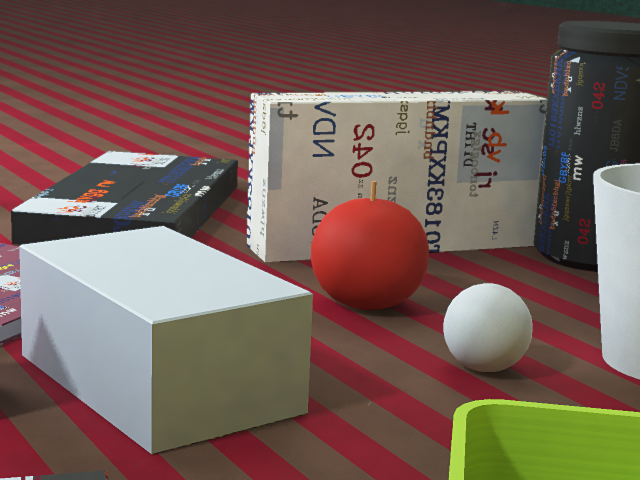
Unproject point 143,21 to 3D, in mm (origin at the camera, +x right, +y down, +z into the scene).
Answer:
(-349, -432, 2279)

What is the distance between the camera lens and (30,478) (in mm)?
348

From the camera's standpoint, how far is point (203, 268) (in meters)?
0.478

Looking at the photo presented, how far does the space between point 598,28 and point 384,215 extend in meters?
0.182

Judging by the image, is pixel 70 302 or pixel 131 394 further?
pixel 70 302

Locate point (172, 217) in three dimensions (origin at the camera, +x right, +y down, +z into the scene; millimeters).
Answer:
(-87, -13, 682)

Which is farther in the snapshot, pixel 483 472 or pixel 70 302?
pixel 70 302

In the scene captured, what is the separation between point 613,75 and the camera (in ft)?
2.139

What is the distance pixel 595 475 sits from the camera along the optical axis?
0.384m

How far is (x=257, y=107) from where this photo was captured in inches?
26.47

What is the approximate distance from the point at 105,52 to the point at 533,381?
4.320ft

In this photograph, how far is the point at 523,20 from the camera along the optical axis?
109.61 inches

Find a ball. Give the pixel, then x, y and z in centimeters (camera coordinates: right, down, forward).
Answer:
(488,327), at (7.3, 3.8, 50.0)

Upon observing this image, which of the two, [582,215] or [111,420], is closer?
[111,420]

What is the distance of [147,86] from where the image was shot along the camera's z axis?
4.526 feet

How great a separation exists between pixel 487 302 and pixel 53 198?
32.3 cm

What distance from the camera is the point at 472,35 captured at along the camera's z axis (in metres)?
2.296

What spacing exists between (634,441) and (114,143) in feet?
2.346
